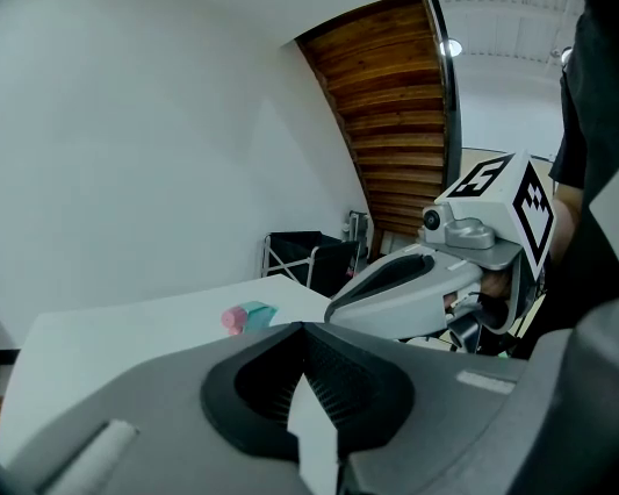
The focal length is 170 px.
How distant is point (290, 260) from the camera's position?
1.25 metres

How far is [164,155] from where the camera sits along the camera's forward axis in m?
0.72

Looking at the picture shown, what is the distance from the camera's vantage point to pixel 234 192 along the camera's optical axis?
1132 mm

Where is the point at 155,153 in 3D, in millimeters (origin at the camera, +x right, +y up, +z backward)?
(-842, 502, -682)

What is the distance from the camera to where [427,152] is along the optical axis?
1747 millimetres

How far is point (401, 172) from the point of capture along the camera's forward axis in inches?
85.86

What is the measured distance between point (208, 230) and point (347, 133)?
6.565 ft

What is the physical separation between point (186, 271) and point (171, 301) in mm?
746

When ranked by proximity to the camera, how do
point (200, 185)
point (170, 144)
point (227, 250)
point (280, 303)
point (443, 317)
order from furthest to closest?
point (227, 250) > point (200, 185) > point (170, 144) > point (280, 303) > point (443, 317)

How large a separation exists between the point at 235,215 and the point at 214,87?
89.4 centimetres

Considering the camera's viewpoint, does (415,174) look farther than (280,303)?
Yes

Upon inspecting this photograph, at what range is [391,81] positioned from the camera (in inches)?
46.37

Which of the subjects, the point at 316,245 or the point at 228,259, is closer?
the point at 228,259

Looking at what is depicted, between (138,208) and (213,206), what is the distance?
45.4 centimetres

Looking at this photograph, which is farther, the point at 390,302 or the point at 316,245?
the point at 316,245

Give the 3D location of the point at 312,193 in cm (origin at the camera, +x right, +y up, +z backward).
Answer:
(3.9, 57.0, -179.4)

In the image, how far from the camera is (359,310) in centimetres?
11.9

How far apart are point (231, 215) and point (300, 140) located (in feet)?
3.13

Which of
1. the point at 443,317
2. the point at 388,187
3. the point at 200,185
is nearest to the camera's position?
the point at 443,317

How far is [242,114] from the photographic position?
0.99m

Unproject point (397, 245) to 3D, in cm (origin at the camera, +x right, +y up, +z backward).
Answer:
(228.3, 2.8, -429.8)

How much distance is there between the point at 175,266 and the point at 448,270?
4.141ft

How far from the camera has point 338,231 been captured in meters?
2.40
